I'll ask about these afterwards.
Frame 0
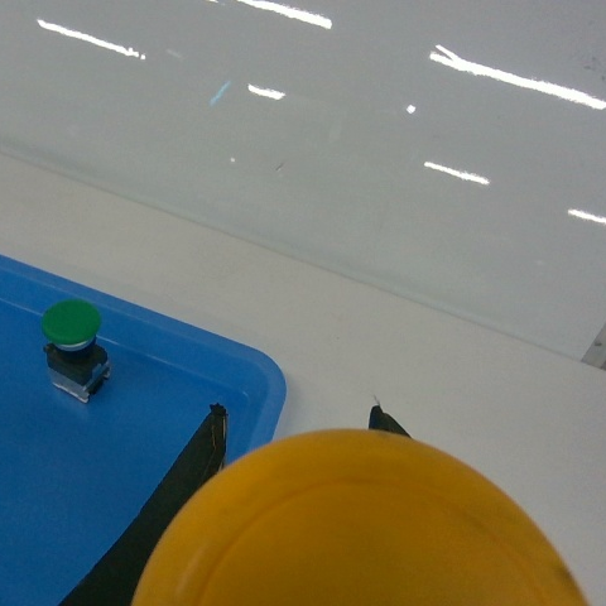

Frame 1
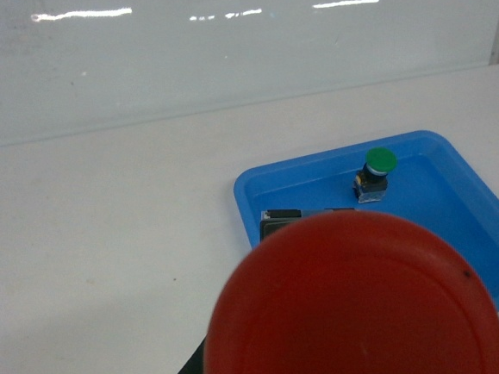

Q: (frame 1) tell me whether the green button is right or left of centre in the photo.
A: right
